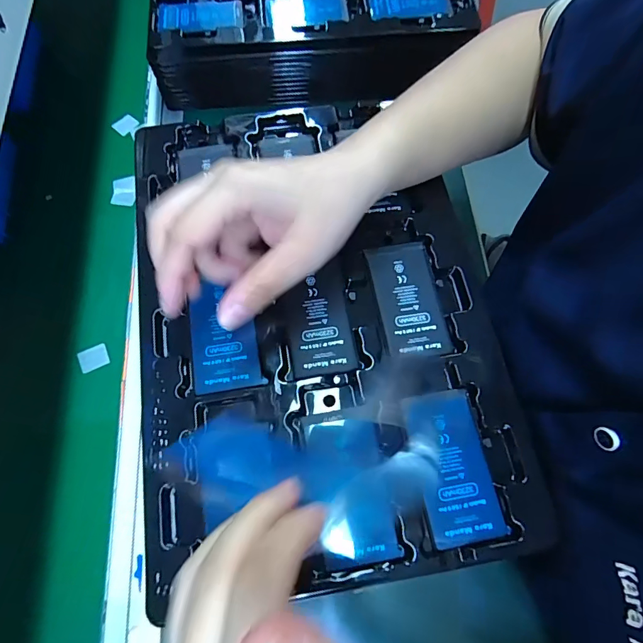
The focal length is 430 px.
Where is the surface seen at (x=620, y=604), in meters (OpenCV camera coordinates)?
(0.140, 0.133, 0.202)

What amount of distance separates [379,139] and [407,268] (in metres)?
0.088

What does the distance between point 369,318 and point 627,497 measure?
16.5cm

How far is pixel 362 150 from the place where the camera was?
0.250 m

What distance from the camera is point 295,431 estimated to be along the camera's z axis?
0.865 ft

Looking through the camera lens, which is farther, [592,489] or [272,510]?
[592,489]

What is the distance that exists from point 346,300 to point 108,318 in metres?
0.233

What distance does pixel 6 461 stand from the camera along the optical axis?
18.67 inches

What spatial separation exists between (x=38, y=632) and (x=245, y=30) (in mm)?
544

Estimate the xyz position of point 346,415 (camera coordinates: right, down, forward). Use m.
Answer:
(0.016, 0.058, 0.266)

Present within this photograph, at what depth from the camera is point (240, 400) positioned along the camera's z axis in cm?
26.7

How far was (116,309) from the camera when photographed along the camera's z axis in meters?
0.392

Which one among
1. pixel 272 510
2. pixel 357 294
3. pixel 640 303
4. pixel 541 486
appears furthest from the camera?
pixel 357 294

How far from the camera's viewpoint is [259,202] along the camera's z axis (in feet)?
0.724

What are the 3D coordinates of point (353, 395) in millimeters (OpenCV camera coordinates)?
(20, 46, 270)

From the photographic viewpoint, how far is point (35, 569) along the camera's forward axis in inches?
13.11

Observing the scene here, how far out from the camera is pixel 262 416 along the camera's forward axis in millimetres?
265

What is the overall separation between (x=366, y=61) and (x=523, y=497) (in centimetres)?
42.4

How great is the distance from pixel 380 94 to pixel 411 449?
403 millimetres

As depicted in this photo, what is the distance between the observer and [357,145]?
252 millimetres

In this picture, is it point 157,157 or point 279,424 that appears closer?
point 279,424

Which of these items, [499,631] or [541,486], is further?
[499,631]

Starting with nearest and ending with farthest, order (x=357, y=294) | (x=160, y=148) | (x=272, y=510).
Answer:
(x=272, y=510) → (x=357, y=294) → (x=160, y=148)
